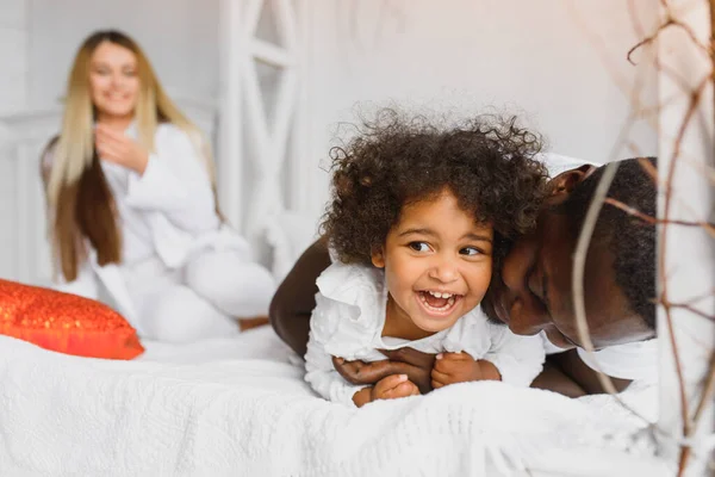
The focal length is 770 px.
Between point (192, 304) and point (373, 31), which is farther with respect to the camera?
point (373, 31)

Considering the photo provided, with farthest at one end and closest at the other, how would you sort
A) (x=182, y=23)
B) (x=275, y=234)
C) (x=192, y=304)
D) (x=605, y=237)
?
(x=182, y=23) → (x=275, y=234) → (x=192, y=304) → (x=605, y=237)

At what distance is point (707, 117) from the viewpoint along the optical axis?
57 centimetres

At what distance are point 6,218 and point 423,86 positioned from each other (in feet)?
5.46

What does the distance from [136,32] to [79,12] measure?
0.94ft

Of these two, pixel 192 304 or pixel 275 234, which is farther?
pixel 275 234

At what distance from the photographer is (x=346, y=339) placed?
1.06m

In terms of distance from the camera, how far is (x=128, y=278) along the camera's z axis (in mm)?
1968

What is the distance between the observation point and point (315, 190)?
99.1 inches

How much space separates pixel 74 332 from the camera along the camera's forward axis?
136cm

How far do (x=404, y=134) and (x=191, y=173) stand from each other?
1232mm

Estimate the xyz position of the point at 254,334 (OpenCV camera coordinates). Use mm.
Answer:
(-220, 205, 1646)

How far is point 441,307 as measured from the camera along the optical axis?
0.99 metres

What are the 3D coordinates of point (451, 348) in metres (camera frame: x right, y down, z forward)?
(0.13, 0.15, 1.08)

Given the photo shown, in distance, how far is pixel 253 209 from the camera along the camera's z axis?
2.34m

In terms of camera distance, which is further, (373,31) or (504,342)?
(373,31)

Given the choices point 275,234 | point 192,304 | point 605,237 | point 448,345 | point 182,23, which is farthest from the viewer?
point 182,23

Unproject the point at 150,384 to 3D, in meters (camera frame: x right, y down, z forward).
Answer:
(-0.27, 0.19, 0.99)

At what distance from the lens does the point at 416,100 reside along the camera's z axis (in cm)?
227

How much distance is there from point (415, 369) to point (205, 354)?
538 millimetres

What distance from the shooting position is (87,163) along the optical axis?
2037 mm

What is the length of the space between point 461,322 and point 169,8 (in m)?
2.12

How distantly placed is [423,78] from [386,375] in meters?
1.38
